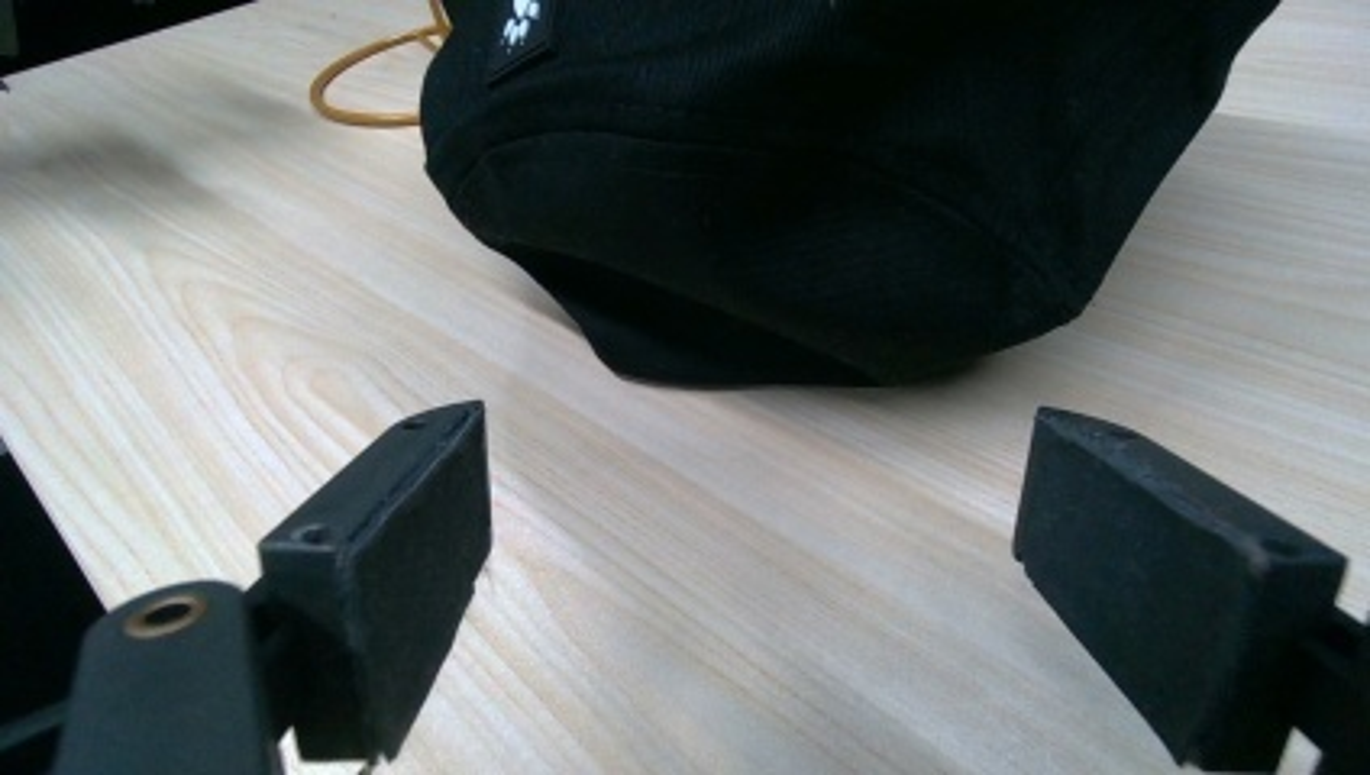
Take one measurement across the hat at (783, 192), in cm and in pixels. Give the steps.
Physical size ≈ 16.9 cm
Edge pixels: (444, 192), (1151, 192)
Size in the image = 1151 − 444 = 707 px
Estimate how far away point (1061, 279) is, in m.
0.152
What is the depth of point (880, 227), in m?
0.142
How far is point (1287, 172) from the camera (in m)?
0.230
